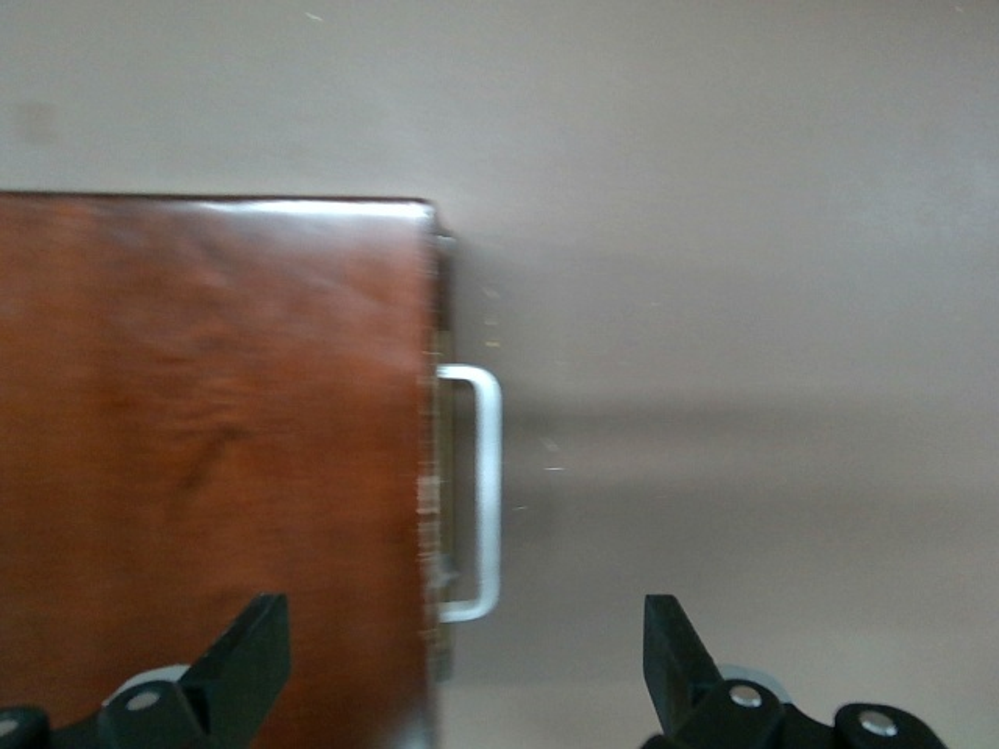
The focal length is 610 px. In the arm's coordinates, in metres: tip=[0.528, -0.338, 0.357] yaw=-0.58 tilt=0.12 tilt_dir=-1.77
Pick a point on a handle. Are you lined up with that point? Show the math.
Handle: pixel (487, 389)
Spot straight below the gripper: (472, 369)
Gap right in the image ≈ 0.011 m
Gap up in the image ≈ 0.005 m (measured in the arm's xy plane; from this camera angle, the point appears below the landing spot)
Image right, in the arm's axes = (cos(yaw), sin(yaw)) = (cos(-0.58), sin(-0.58)) = (0.836, -0.548)
Image up, in the arm's axes = (-sin(yaw), cos(yaw)) = (0.548, 0.836)
Move = gap right × image right + gap up × image up = 0.011 × (0.836, -0.548) + 0.005 × (0.548, 0.836) = (0.012, -0.002) m
New position = tip + move = (0.528, -0.338) + (0.012, -0.002) = (0.540, -0.340) m
Length of the move = √(0.012² + (-0.002)²) = 0.012 m
Lined up (within 0.02 m)? 0.012 < 0.02, so yes
